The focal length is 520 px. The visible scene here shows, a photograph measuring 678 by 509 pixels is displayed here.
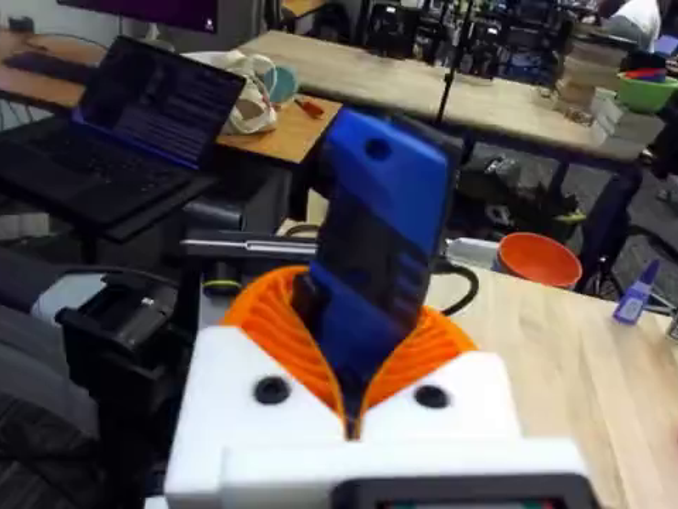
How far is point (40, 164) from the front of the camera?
2.850 feet

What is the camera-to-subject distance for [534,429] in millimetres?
617

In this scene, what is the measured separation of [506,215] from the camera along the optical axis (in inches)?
105.19

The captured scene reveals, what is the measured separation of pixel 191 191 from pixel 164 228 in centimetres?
73.0

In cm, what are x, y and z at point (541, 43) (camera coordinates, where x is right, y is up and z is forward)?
(198.8, 207.8, 506.2)

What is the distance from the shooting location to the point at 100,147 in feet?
3.101

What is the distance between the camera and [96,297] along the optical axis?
1.202ft

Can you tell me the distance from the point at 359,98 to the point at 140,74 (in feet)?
3.870

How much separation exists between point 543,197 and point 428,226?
2729 millimetres

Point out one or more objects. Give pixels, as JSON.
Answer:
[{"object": "screwdriver", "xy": [384, 225]}]

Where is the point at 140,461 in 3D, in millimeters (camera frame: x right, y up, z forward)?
(-151, -158, 394)

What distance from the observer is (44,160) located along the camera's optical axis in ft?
2.895

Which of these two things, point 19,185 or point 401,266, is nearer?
point 401,266

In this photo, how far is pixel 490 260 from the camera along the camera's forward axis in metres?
1.050

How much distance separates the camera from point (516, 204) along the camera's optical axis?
2.636 m

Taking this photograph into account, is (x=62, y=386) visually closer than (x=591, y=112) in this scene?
Yes

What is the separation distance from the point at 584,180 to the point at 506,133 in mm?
1922

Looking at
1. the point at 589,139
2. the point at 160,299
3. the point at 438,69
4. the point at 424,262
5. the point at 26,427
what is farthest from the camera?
the point at 438,69
